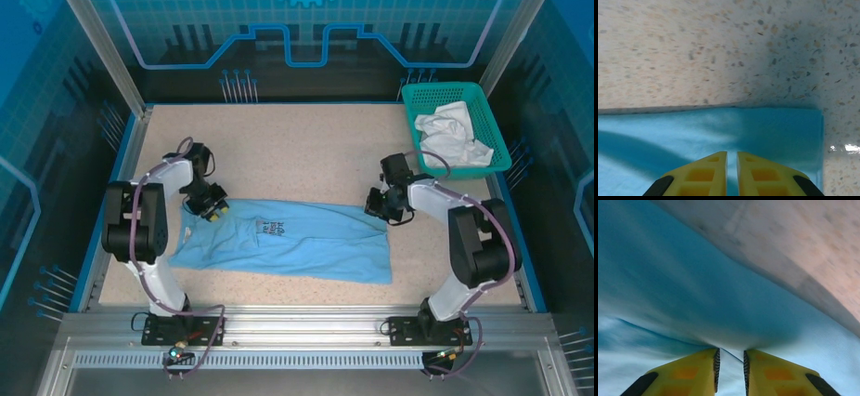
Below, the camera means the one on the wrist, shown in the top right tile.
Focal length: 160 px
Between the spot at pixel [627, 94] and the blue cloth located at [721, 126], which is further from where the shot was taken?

The spot at pixel [627, 94]

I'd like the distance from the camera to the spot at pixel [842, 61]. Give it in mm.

~77 mm

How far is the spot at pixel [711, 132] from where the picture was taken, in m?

~0.107 m

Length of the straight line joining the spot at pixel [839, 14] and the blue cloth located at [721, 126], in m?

~0.086 m

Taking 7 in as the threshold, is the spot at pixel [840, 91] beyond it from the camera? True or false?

False

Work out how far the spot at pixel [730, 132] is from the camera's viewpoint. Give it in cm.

~10.3 cm

